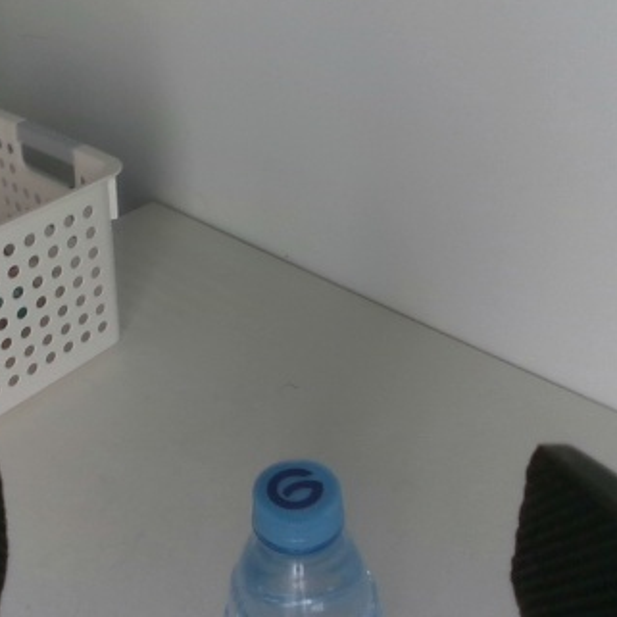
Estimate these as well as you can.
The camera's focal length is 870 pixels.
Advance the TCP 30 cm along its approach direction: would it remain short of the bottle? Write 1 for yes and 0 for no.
0
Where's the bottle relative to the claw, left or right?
Right
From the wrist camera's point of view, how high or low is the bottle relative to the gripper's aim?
Down: 13.3 cm
